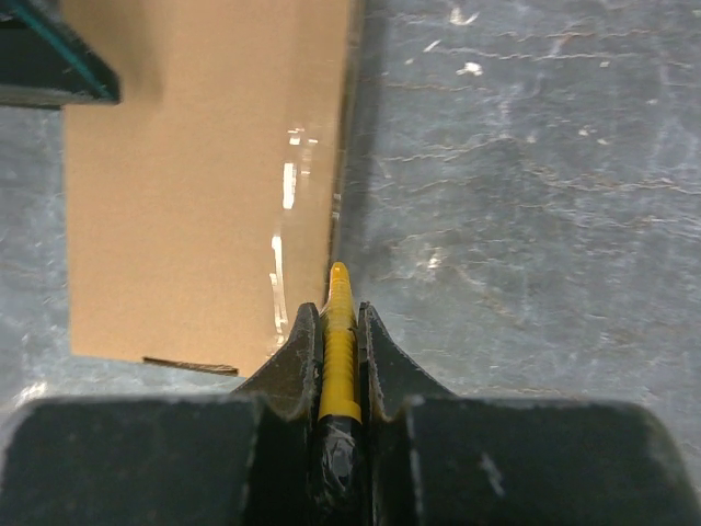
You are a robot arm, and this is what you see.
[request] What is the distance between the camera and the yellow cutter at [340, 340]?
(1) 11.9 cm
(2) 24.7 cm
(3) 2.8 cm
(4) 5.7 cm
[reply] (1) 11.9 cm
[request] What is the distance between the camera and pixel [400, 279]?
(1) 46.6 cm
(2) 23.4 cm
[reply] (2) 23.4 cm
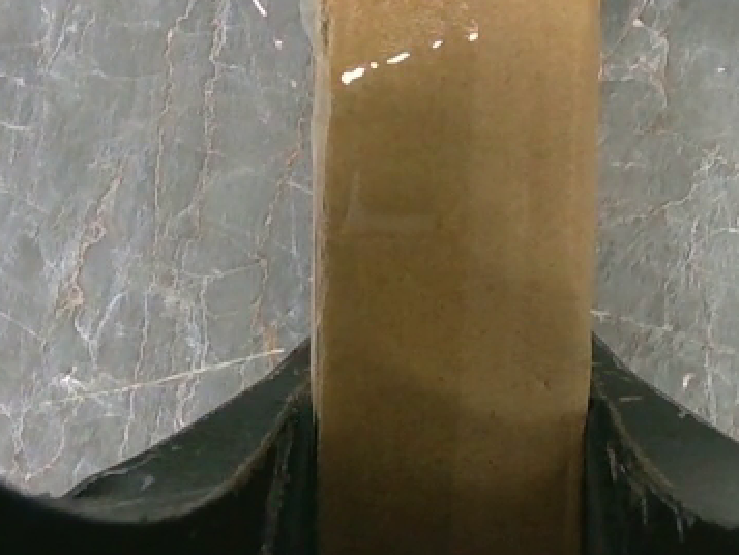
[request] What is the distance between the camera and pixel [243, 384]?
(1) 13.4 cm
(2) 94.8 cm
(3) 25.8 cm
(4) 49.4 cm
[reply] (3) 25.8 cm
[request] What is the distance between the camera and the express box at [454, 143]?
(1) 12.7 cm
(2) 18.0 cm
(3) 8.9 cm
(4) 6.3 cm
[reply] (3) 8.9 cm
